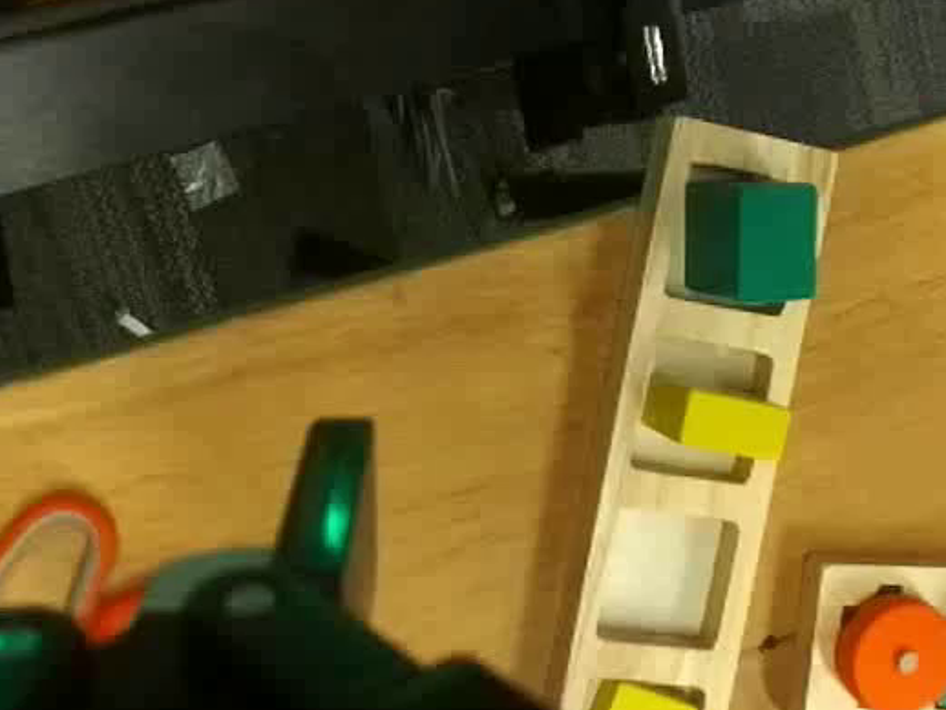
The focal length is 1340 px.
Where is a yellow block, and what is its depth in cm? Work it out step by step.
Pixel: (704, 418)
Edges: (643, 407), (785, 436)
Span in pixels = sqrt((785 - 643)^2 + (436 - 407)^2) = 145 px
Actual span: about 4.1 cm
Distance from the camera = focal length * actual span / span in pixels = 1340 * 4.1 / 145 = 37.9 cm
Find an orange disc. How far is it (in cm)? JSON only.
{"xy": [897, 643], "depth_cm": 40.7}
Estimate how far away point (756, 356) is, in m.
0.395
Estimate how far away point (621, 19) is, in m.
0.449
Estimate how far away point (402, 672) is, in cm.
9.8
